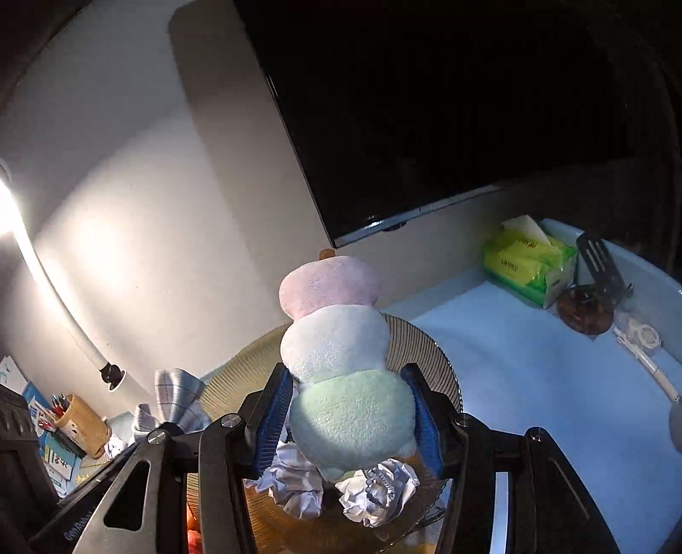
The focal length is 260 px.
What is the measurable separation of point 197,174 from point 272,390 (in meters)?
0.28

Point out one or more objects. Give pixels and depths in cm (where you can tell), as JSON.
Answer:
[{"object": "plush dango skewer", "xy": [341, 353], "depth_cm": 10.8}, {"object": "bow", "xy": [177, 399], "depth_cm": 14.1}, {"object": "pen holder", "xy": [82, 424]}, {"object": "dark monitor", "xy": [426, 128], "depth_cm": 19.0}, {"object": "green tissue pack", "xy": [528, 265], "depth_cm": 29.4}]

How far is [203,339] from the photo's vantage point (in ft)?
1.16

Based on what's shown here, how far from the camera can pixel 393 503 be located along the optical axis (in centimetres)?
13.3

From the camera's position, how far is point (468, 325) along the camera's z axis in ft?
1.06

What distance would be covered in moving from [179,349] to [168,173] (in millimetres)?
259

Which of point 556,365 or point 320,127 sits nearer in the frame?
point 320,127

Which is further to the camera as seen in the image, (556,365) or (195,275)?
(195,275)

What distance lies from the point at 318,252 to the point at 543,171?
321 mm

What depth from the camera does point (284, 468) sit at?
17.8 cm

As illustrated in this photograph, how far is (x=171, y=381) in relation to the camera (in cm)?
14.7

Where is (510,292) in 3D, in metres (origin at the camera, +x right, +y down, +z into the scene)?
(0.251, -0.015, 0.341)

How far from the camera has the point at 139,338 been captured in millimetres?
319

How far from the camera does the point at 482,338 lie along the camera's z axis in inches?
11.65

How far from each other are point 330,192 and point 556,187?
39.4cm

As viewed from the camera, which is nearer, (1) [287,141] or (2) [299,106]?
(2) [299,106]

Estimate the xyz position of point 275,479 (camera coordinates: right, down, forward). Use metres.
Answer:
(-0.054, 0.140, 0.168)

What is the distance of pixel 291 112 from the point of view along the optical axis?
0.551 ft
